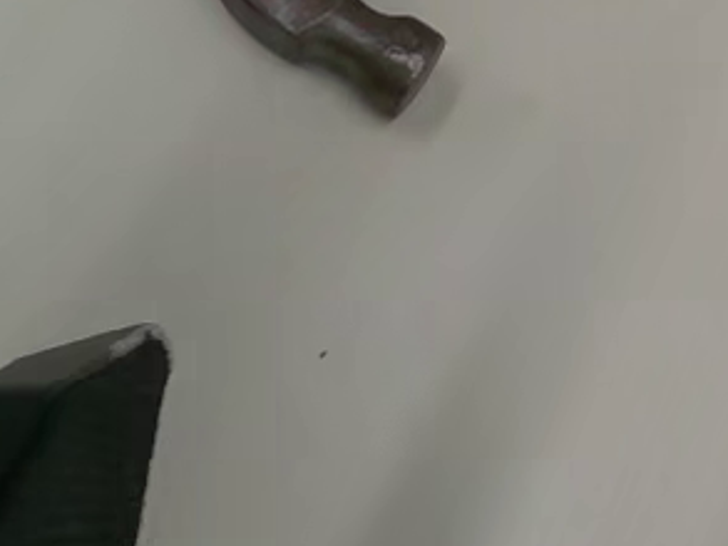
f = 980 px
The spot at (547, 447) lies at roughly 19.5 centimetres from the camera.
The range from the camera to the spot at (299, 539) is 18.7 centimetres.
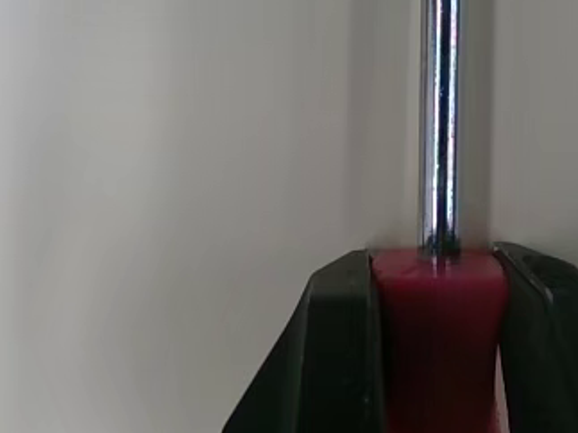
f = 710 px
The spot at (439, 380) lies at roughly 8.6 centimetres from the camera.
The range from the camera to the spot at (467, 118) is 9.5 centimetres.
